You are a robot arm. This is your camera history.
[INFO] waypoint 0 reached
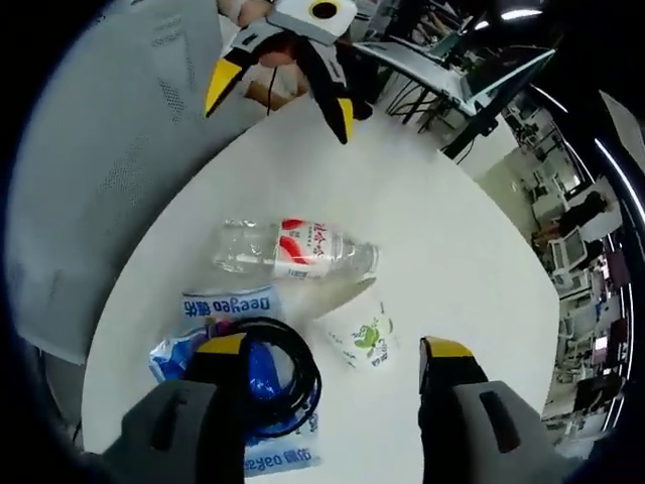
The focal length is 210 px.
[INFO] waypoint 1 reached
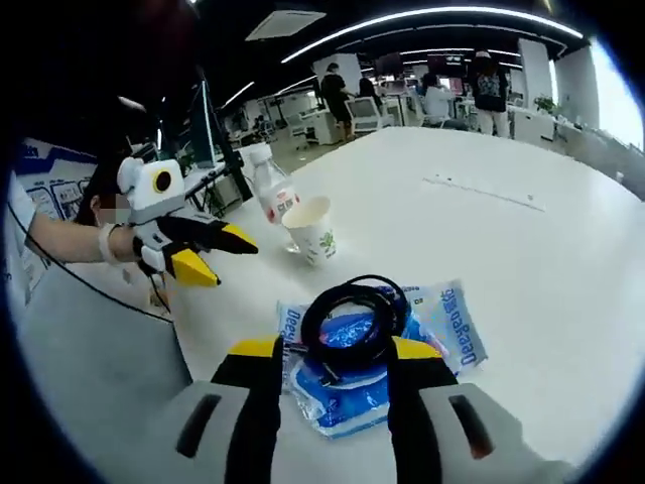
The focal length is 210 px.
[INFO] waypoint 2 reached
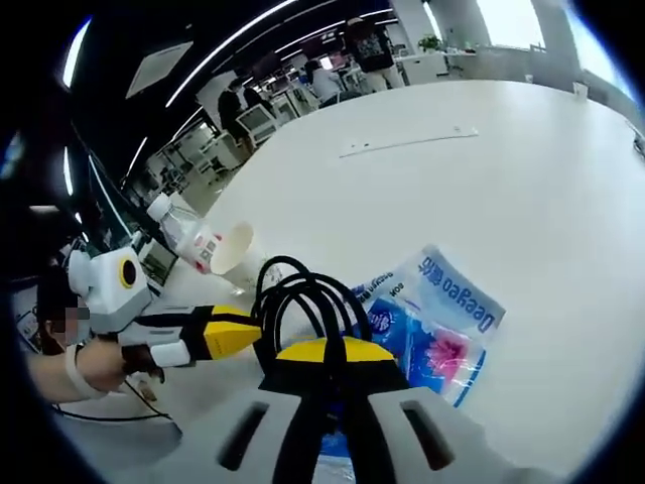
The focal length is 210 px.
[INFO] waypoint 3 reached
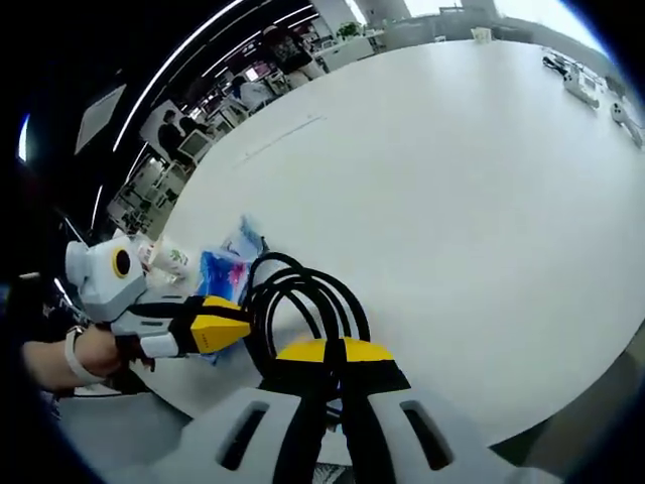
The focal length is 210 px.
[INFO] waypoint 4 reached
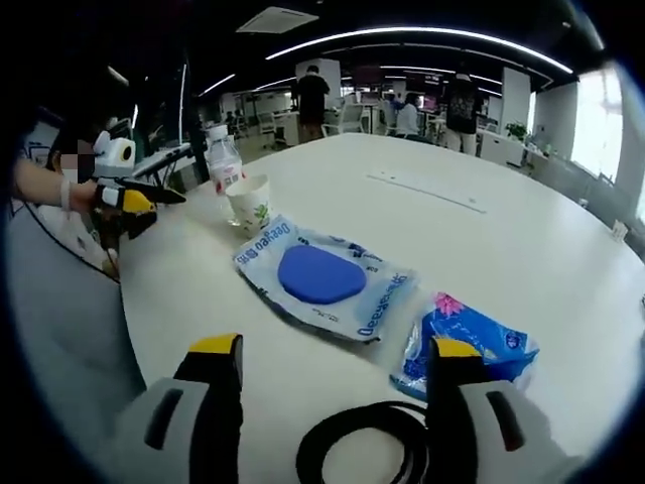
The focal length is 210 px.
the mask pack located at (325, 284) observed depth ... 8.9 inches
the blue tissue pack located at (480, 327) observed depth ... 6.6 inches
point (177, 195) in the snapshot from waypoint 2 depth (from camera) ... 61.2 inches
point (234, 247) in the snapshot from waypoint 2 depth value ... 9.0 inches
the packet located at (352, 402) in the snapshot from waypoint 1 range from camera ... 5.5 inches
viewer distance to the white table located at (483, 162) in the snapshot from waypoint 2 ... 9.8 inches
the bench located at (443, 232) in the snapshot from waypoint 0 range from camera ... 12.7 inches
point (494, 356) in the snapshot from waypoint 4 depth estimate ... 5.5 inches
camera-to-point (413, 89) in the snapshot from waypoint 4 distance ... 94.2 inches
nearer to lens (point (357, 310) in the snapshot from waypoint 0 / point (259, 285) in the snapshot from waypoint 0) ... point (357, 310) in the snapshot from waypoint 0
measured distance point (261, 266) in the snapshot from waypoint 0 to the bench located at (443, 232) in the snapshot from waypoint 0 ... 11.4 inches
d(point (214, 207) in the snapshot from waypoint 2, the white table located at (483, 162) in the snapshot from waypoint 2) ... 27.0 inches
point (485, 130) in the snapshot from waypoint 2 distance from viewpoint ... 11.6 inches
